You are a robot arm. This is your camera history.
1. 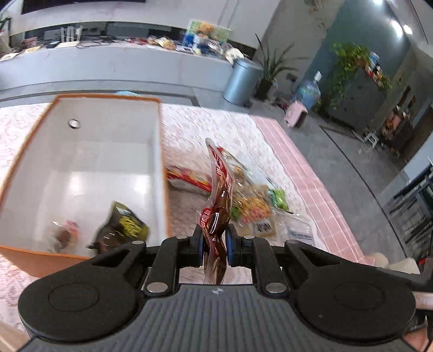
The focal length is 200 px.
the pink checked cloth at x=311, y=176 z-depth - 22.2 in.
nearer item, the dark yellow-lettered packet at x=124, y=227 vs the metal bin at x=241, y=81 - The dark yellow-lettered packet.
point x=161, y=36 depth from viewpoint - 56.9 in.
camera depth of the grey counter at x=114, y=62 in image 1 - 49.2 in.
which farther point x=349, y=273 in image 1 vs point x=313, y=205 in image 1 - Point x=313, y=205 in image 1.
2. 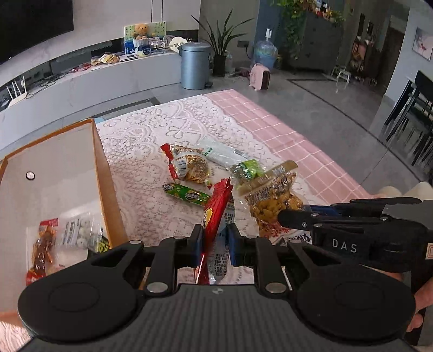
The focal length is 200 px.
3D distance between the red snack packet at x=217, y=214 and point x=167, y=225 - 7.5 in.
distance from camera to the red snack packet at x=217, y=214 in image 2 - 5.5 in.
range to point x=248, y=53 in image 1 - 69.7 in.
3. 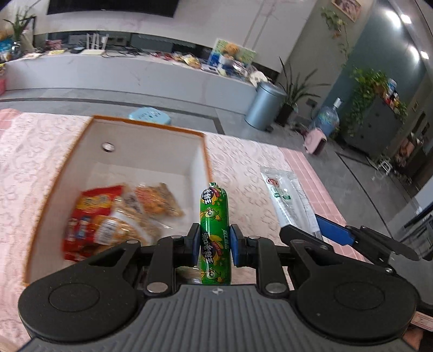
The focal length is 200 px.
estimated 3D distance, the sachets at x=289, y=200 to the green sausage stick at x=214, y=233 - 4.2 in.
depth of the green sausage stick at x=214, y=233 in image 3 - 5.5 in.
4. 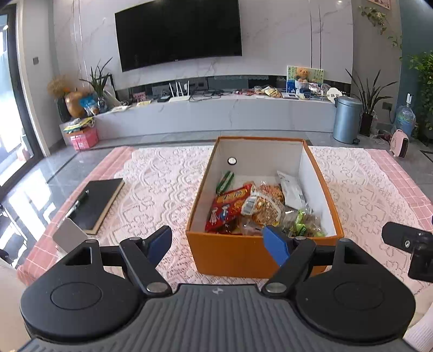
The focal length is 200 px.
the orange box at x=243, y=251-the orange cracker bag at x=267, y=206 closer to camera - The orange box.
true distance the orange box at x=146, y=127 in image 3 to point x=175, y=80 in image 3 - 54.5 in.
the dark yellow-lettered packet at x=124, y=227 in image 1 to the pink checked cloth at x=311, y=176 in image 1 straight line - 20.7 in.
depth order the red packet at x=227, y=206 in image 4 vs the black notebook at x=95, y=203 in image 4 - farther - The black notebook.
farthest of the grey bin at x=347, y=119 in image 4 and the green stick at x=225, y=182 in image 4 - The grey bin.
